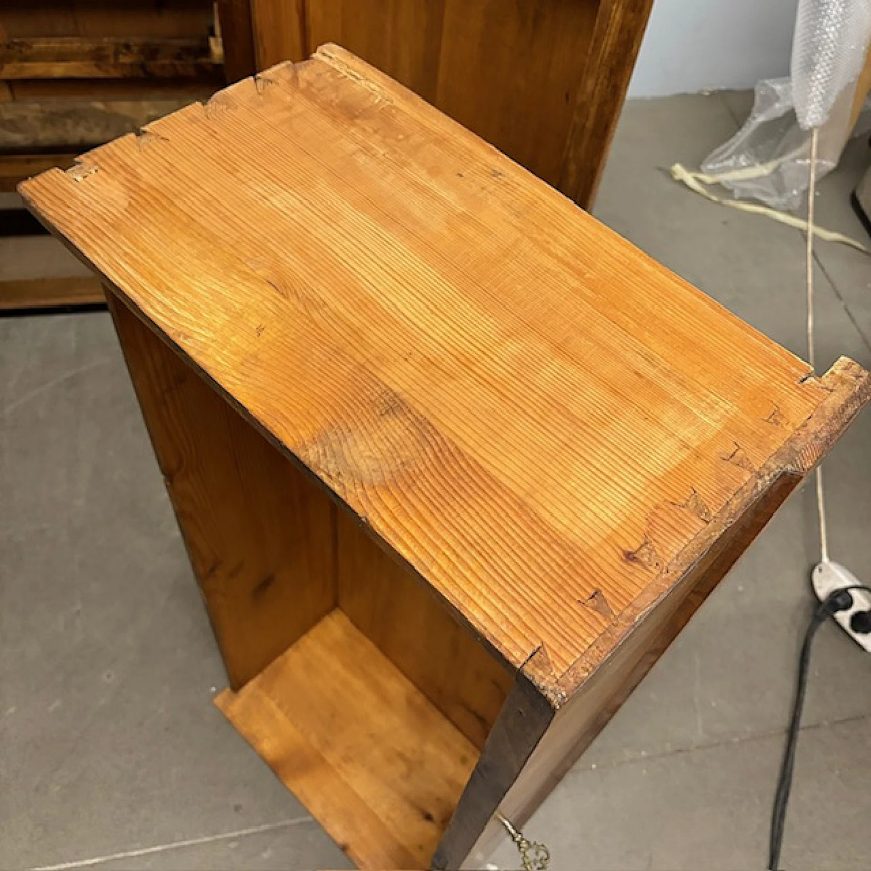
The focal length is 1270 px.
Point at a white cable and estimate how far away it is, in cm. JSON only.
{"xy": [812, 326], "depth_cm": 225.8}
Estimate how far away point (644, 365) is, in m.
1.18
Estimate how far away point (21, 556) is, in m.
1.88
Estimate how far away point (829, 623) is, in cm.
192.6
